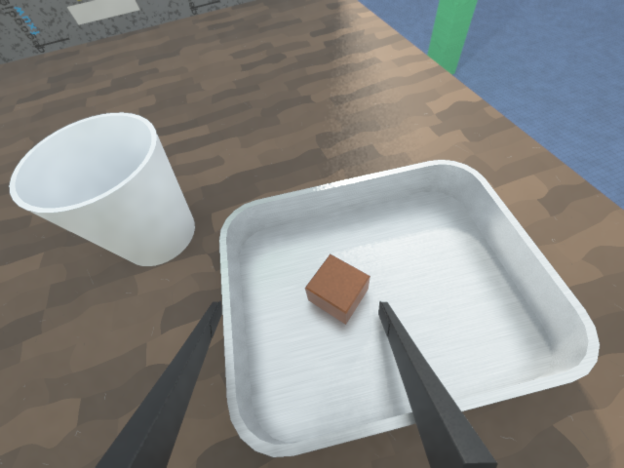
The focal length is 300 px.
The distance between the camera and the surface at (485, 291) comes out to 19.7cm.
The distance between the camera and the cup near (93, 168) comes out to 21.9cm.
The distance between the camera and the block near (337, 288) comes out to 18.3cm.
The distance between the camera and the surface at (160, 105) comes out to 36.2cm.
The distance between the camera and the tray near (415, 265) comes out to 21.2cm.
